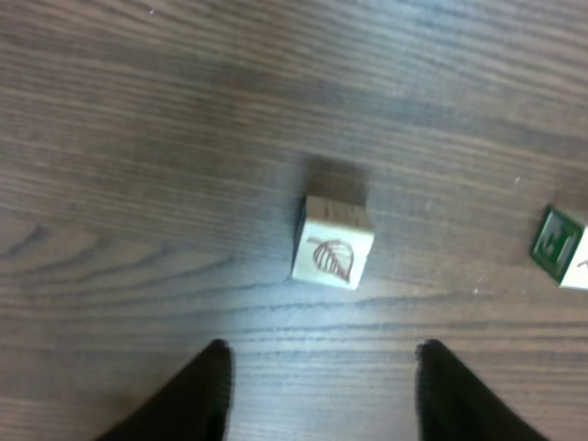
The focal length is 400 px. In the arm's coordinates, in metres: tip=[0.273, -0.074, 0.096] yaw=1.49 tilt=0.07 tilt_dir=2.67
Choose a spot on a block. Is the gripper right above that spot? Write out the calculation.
Block: pixel (336, 234)
Where the gripper would land: (313, 233)
Offset right in the image ≈ 0.010 m
Offset up in the image ≈ 0.000 m
Image right, in the arm's axes = (cos(yaw), sin(yaw)) = (cos(1.49), sin(1.49)) = (0.081, 0.997)
Image up, in the arm's axes = (-sin(yaw), cos(yaw)) = (-0.997, 0.081)
Move = offset right · image right + offset up · image up = 0.010 · (0.081, 0.997) + 0.000 · (-0.997, 0.081) = (0.001, 0.010) m
New position = tip + move = (0.273, -0.074) + (0.001, 0.010) = (0.274, -0.064) m
Length of the move = √(0.001² + 0.010²) = 0.010 m
Lined up (within 0.02 m)? 0.010 < 0.02, so yes
